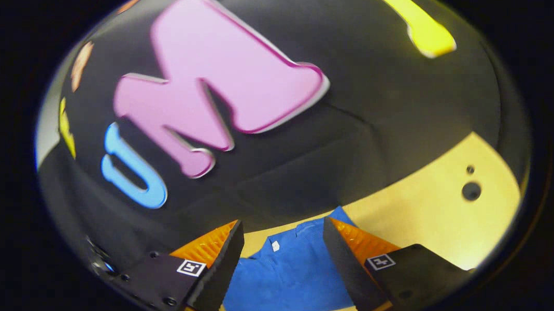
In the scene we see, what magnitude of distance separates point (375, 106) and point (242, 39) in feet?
0.709

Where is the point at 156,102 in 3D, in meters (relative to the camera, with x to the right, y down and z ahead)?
(-0.218, -0.109, 0.227)

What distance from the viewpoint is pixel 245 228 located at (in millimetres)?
523

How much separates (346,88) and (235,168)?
252mm

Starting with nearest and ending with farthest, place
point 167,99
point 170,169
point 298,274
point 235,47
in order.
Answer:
point 235,47
point 167,99
point 298,274
point 170,169

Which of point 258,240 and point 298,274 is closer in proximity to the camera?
point 298,274

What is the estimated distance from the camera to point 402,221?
0.244 meters

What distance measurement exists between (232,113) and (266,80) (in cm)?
7.6

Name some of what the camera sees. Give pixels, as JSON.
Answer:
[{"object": "worktop", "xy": [429, 199]}]

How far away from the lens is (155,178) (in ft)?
1.221

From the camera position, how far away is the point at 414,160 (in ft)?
0.883

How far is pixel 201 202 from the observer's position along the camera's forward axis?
0.424m

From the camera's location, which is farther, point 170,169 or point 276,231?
point 276,231

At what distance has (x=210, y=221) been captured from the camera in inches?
20.20

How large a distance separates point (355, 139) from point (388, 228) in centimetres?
23.0

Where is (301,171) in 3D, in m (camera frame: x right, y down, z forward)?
(0.047, 0.034, 0.309)

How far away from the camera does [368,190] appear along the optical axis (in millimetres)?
340

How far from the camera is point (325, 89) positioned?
20.2 centimetres
